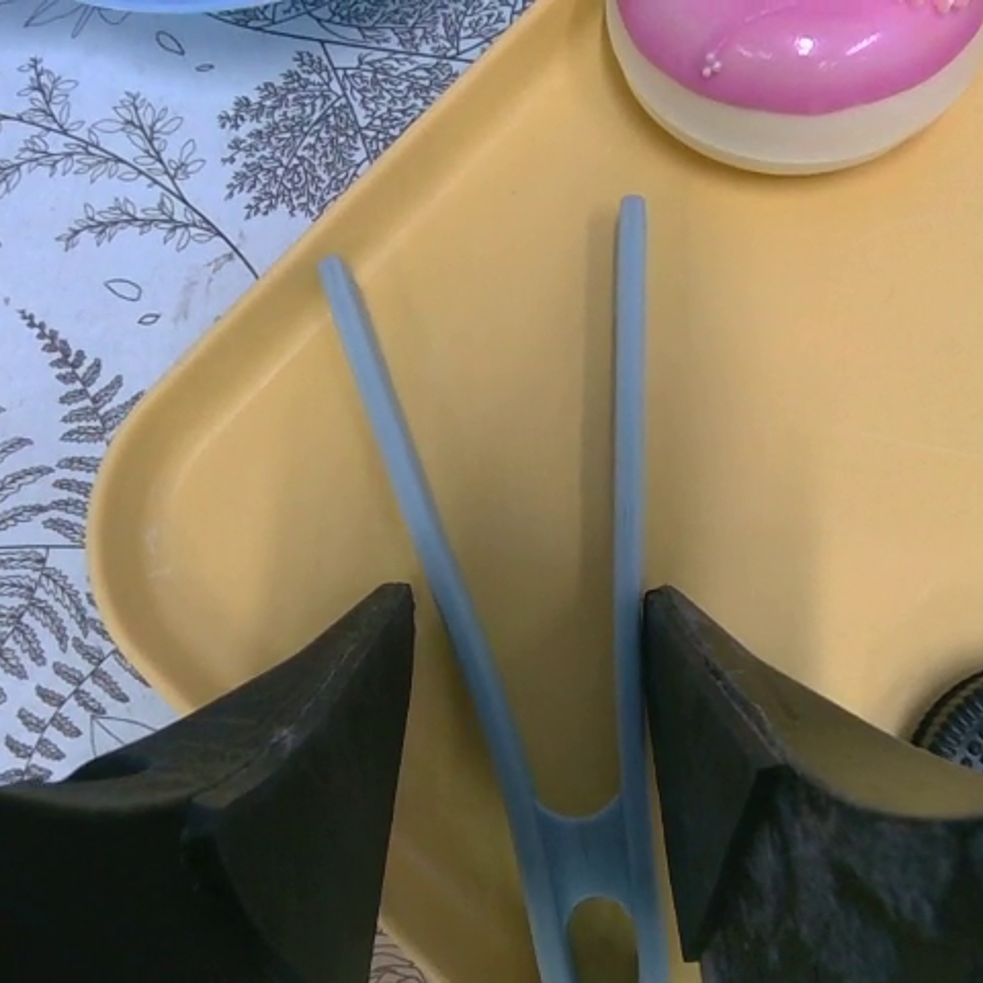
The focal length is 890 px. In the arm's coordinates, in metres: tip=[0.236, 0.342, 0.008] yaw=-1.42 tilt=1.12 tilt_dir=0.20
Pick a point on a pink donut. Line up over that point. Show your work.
Pink donut: at (791, 82)
Where the gripper would land: (529, 613)
Gap right in the picture ≈ 0.046 m
Gap up in the picture ≈ 0.082 m
Picture right, in the arm's axes = (cos(yaw), sin(yaw)) = (cos(-1.42), sin(-1.42)) = (0.150, -0.989)
Picture up, in the arm's axes = (-sin(yaw), cos(yaw)) = (0.989, 0.150)
Move = gap right × picture right + gap up × picture up = 0.046 × (0.150, -0.989) + 0.082 × (0.989, 0.150) = (0.088, -0.033) m
Target = tip + move = (0.236, 0.342) + (0.088, -0.033) = (0.324, 0.309) m
Length of the move = √(0.088² + (-0.033)²) = 0.094 m
Already lined up (within 0.02 m)? 0.094 ≥ 0.02, so no
